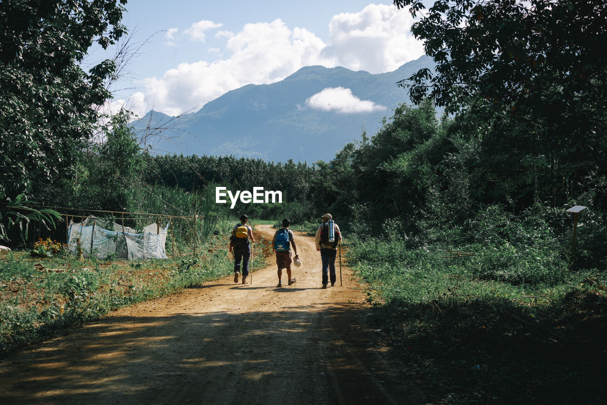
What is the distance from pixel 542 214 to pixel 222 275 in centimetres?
1250

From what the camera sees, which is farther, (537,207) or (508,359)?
(537,207)

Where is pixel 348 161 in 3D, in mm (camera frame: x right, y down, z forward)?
(5162, -4718, 49149)

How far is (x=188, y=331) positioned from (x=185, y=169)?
69366 millimetres

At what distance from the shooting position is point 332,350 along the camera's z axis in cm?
619

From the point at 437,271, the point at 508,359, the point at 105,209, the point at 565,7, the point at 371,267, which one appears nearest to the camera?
the point at 508,359

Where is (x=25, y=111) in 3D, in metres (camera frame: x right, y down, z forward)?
(-7.26, -2.37, 11.00)

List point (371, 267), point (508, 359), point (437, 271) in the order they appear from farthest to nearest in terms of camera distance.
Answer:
point (371, 267)
point (437, 271)
point (508, 359)

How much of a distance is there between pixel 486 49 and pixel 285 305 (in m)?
6.46

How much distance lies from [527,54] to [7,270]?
1290 cm

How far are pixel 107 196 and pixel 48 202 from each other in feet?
9.45

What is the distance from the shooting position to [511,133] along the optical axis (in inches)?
329

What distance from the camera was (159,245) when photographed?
17.5 m

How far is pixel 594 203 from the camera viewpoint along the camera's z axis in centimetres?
773

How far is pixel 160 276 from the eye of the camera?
1333 cm

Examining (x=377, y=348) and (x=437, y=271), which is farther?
(x=437, y=271)

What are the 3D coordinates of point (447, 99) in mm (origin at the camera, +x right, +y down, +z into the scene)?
(3138, -2251, 9210)

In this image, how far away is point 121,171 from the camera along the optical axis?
20.5m

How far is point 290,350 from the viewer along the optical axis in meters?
6.11

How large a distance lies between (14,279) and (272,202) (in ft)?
191

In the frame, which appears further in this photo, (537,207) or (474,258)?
(537,207)

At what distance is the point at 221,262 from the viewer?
17.1m

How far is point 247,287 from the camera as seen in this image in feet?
39.0
